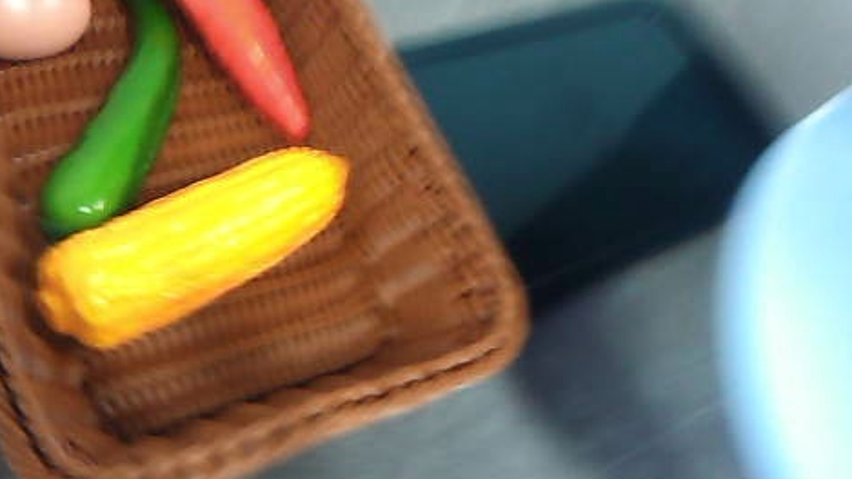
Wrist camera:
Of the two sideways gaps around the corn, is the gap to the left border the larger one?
no
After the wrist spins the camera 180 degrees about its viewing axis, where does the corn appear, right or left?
right
